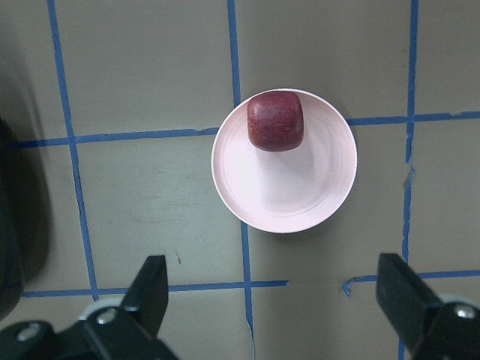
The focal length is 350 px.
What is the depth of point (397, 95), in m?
0.480
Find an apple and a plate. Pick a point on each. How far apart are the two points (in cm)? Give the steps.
Apple: at (275, 121), depth ≈ 40.8 cm
Plate: at (285, 203), depth ≈ 50.5 cm
Gap across the image ≈ 10.5 cm
Depth gap = 50.5 - 40.8 = 9.7 cm
Distance = sqrt(gap across the image^2 + depth gap^2) = sqrt(10.5^2 + 9.7^2) = 14.3 cm
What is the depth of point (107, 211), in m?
0.518
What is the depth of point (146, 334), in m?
0.087
